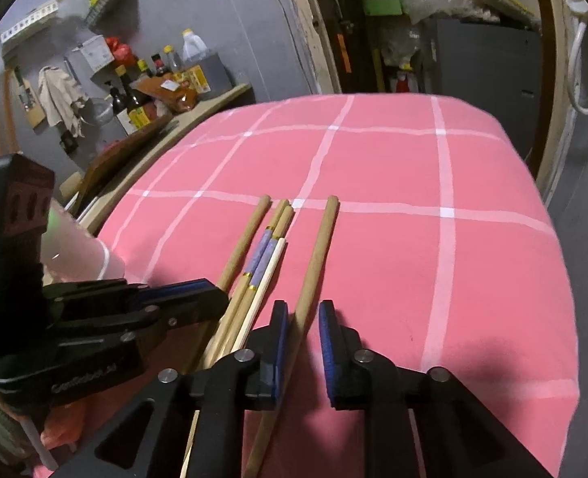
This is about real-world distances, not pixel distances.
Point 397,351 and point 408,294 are 30 millimeters apart.
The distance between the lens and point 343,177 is 187 millimeters.
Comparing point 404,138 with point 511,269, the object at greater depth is point 404,138.
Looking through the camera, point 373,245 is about 142 millimeters away.
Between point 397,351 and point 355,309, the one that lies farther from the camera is point 355,309.
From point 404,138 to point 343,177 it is 74 millimeters.
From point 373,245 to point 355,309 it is 41 millimeters.
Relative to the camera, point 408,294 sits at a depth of 117 millimeters.
